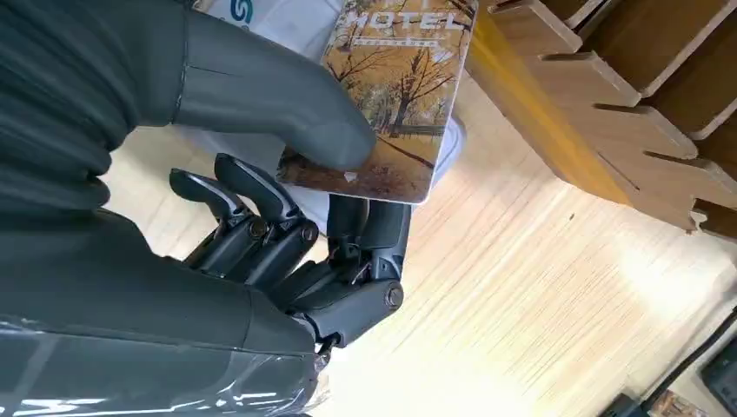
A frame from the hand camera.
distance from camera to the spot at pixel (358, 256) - 13.5 centimeters
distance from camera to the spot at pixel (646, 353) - 34.7 centimeters
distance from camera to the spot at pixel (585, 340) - 32.9 centimeters
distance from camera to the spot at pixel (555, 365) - 32.8 centimeters
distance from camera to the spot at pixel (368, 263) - 13.3 centimeters
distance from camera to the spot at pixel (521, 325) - 30.4 centimeters
